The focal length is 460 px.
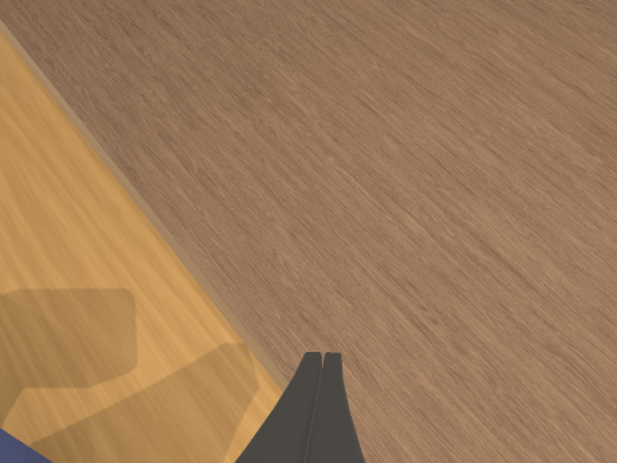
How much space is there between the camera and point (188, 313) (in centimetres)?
18.4

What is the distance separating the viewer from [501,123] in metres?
1.094

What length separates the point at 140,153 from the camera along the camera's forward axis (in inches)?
49.78

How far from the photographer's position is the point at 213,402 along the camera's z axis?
6.67 inches

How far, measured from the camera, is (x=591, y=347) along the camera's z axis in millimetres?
867

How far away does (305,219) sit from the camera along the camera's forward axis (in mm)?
1099

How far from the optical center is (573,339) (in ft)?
2.887

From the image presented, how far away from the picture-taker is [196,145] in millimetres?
1241

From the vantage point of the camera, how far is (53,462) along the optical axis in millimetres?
173
